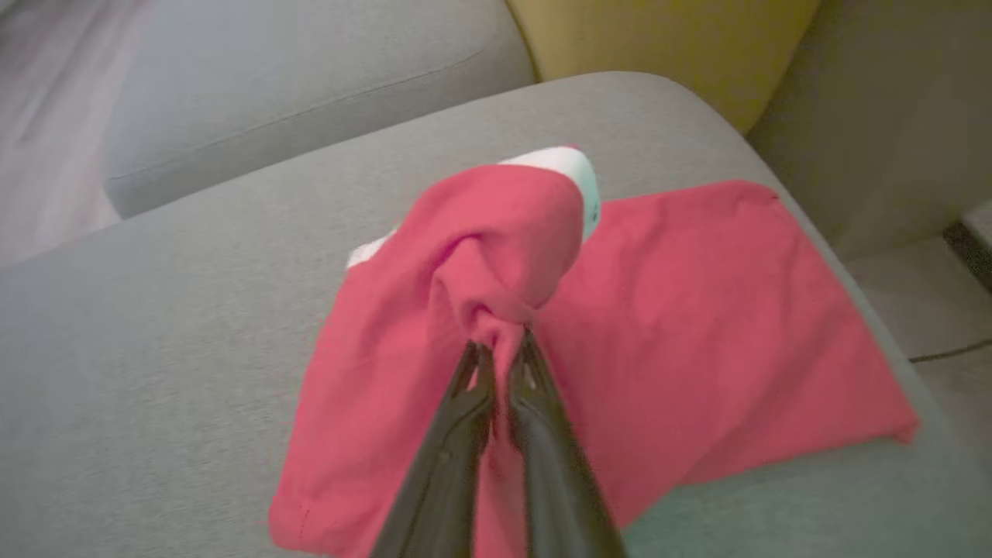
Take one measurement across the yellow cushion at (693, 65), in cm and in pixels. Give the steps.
Actual size ≈ 29.4 cm
Opposite edges: (535, 65), (787, 65)
Size in the image = 787 − 535 = 252 px
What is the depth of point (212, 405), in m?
0.226
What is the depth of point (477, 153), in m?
0.301
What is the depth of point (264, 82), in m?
0.428
